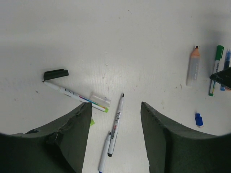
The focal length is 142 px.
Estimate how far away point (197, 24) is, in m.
0.355
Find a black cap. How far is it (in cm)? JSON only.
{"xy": [56, 74], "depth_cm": 24.3}
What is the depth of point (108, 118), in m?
0.294
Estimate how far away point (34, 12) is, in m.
0.232
